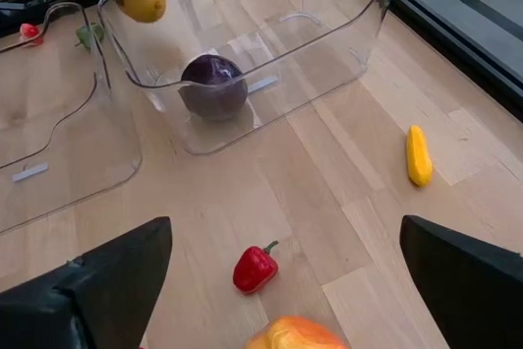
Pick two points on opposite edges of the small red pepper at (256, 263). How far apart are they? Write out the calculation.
Real size ≈ 2.9 cm
Edge pixels: (244, 251), (271, 278)
Size in pixels = √((271 − 244)² + (278 − 251)²) = 38 px
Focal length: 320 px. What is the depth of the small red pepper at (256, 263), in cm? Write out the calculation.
Depth = focal length × real size / size in pixels = 320 × 2.9 / 38 = 24.4 cm
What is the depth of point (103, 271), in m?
0.07
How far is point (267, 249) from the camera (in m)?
0.27
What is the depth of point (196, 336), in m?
0.25
